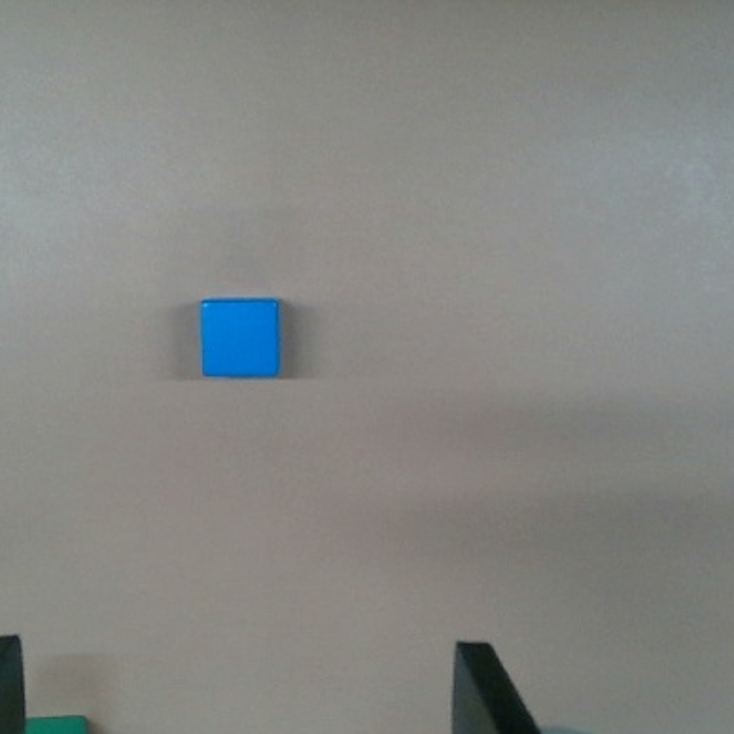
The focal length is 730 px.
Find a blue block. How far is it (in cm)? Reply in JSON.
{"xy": [241, 328], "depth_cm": 47.4}
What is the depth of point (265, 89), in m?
0.496
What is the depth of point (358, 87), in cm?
49.6
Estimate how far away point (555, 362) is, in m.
0.529
